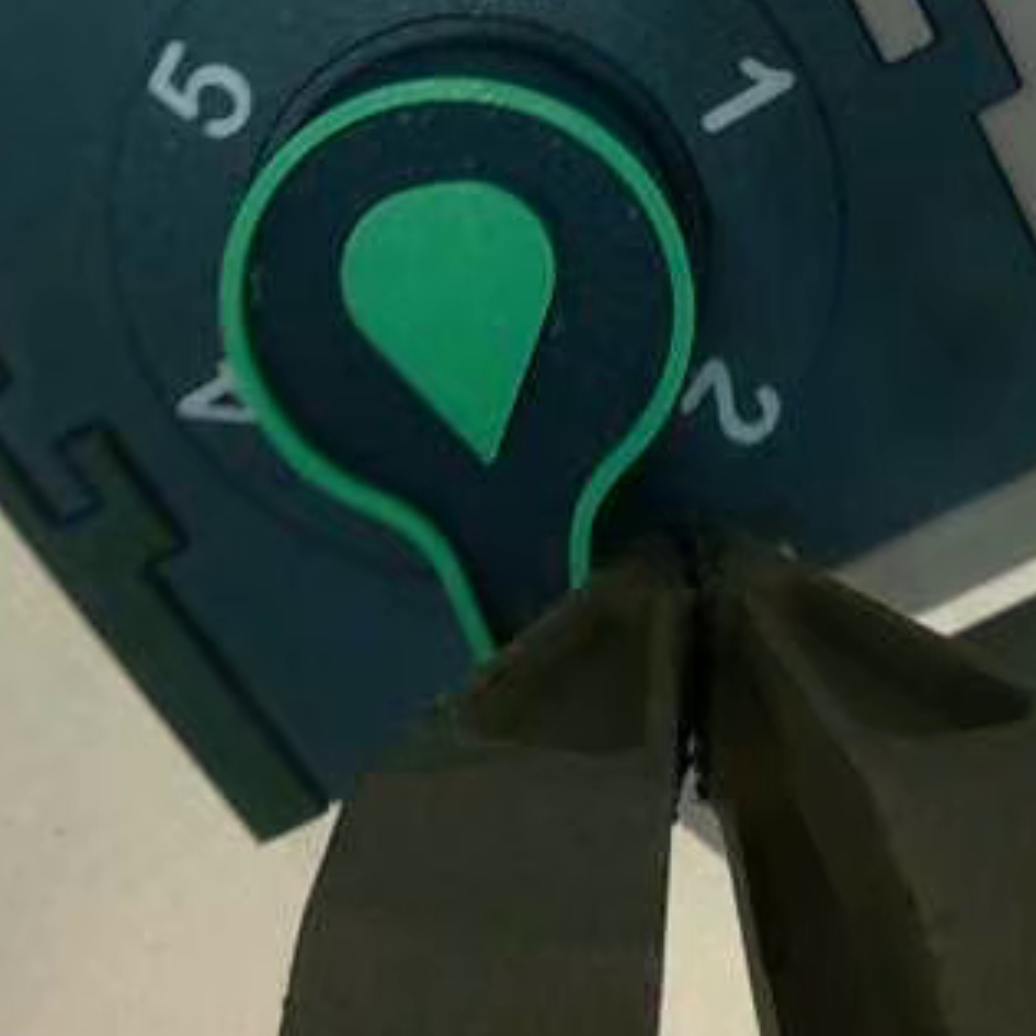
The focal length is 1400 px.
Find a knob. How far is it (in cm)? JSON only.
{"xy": [462, 330], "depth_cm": 12.1}
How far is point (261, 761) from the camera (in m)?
0.159
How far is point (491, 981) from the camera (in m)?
0.070
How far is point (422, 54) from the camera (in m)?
0.133
